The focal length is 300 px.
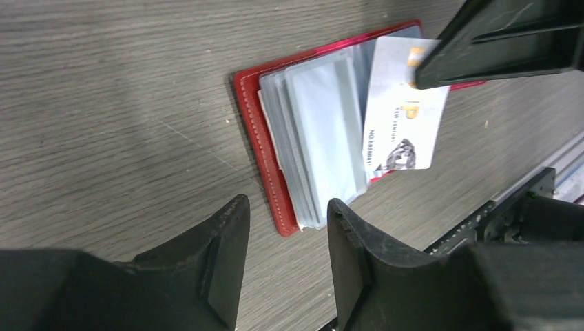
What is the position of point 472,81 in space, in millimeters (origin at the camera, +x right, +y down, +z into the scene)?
(110, -53, 179)

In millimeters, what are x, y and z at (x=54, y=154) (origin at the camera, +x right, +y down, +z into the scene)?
(-98, -5, 122)

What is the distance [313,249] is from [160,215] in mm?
107

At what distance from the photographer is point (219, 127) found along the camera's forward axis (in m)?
0.16

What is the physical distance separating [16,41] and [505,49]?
23.4 centimetres

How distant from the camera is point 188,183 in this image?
15.4 cm

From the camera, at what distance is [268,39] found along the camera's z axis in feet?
0.53

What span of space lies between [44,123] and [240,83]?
0.09 meters

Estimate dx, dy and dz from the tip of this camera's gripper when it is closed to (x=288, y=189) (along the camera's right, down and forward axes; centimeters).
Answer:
(0.0, -0.4, 3.2)

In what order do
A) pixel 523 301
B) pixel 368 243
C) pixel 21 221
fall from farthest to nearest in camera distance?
pixel 21 221
pixel 368 243
pixel 523 301

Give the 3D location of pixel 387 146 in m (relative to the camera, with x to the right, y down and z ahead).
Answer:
(0.067, -0.015, 0.208)

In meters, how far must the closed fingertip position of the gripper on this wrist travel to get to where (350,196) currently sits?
0.06

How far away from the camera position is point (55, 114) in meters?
0.12

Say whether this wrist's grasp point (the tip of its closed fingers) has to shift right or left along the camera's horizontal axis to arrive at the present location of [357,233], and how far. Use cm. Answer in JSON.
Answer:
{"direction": "right", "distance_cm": 2.3}

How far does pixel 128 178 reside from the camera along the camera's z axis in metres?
0.14

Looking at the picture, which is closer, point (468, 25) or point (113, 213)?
point (113, 213)

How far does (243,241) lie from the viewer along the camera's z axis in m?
0.13

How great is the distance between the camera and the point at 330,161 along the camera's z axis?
0.18m

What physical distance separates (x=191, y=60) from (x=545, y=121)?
468mm

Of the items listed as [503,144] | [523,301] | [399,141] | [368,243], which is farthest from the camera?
[503,144]

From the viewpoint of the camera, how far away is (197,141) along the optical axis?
0.15 m

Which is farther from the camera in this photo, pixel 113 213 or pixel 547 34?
pixel 547 34

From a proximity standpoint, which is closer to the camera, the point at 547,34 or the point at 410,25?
the point at 547,34

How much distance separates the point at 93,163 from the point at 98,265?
111 mm

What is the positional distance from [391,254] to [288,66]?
0.393 feet

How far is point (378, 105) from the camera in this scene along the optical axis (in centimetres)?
19.5

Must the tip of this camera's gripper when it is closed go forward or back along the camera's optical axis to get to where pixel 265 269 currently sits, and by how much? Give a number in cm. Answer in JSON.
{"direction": "forward", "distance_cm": 4.2}
